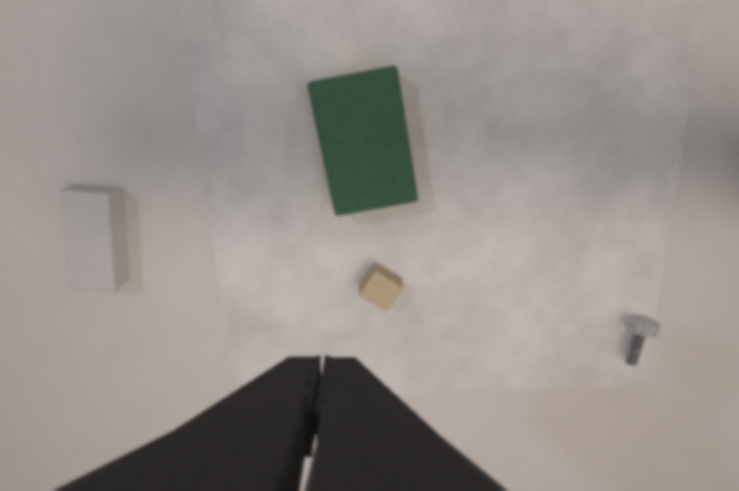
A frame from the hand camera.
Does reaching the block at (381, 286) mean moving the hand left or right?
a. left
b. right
b
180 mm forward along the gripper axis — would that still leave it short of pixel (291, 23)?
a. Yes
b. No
a
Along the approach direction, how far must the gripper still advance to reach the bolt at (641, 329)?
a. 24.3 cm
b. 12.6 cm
a
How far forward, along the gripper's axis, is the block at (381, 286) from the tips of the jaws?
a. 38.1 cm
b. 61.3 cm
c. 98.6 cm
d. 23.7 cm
d
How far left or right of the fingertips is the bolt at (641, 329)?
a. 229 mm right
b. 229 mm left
a
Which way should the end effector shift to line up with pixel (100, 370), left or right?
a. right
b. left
b
